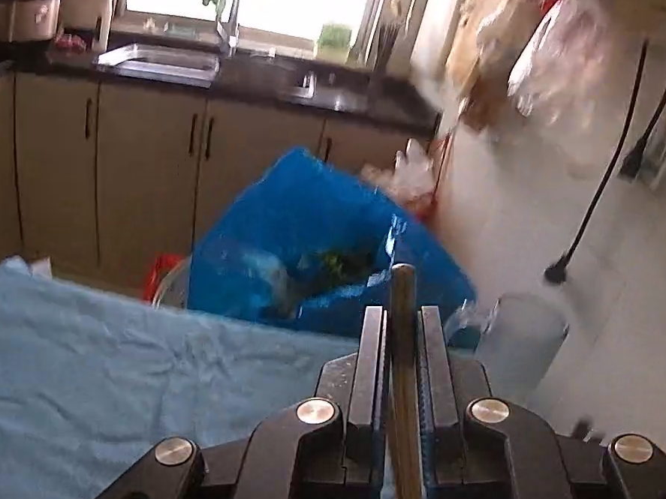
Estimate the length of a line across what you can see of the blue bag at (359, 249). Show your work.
Real span ~ 41.0 cm
Edge pixels: (216, 225), (457, 266)
Apparent span = sqrt((457 - 216)**2 + (266 - 225)**2) = 244 px
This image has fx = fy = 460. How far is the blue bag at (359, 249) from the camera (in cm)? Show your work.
Depth = focal length * real span / apparent span = 460 * 41.0 / 244 = 77.3 cm
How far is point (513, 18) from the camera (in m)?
0.820
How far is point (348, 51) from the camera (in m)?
1.870
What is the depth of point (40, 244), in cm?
133.0
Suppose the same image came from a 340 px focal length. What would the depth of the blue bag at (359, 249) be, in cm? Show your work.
Depth = focal length * real span / apparent span = 340 * 41.0 / 244 = 57.1 cm
